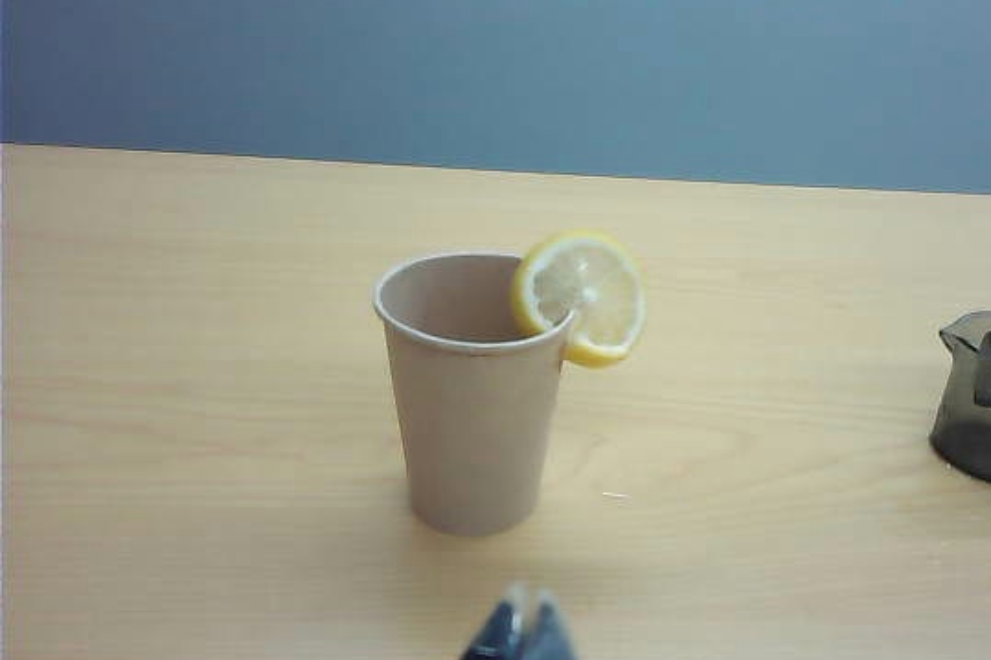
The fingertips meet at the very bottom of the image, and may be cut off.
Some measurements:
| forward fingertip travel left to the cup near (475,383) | 17.2 cm. |
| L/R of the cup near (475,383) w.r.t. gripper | Left. |
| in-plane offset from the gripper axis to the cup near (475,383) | 3.7 cm to the left, 8.3 cm down. |
